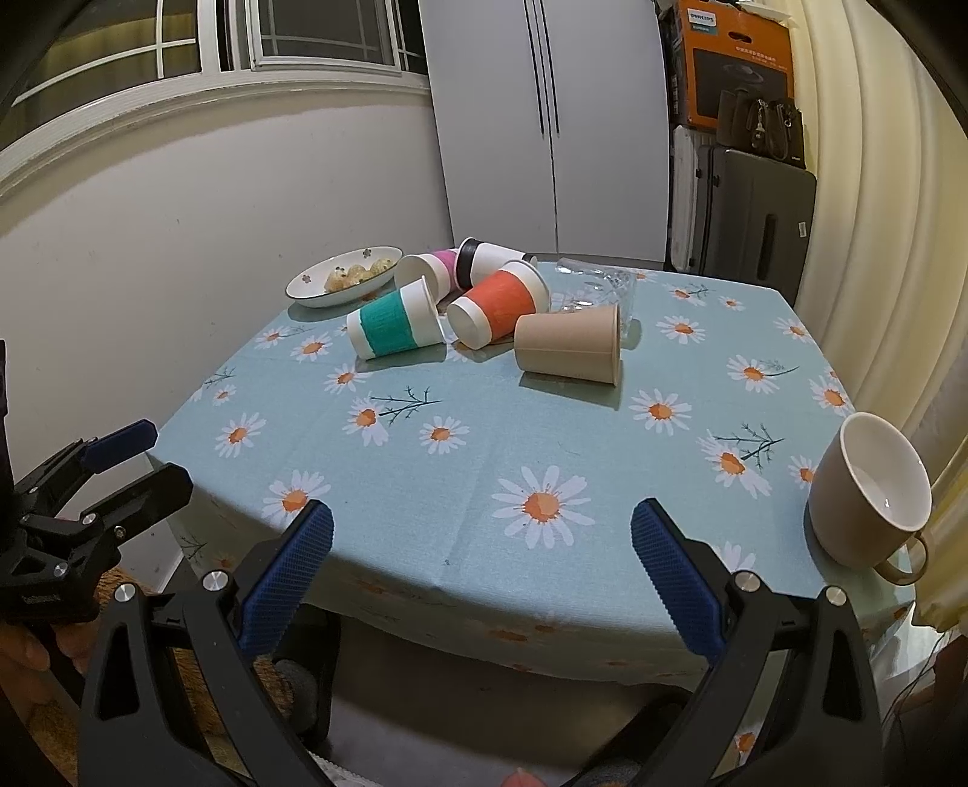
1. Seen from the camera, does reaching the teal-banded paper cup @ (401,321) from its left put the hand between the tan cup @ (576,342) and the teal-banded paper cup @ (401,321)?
No.
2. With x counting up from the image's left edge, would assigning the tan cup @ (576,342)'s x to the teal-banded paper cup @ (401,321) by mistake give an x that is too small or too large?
Too large.
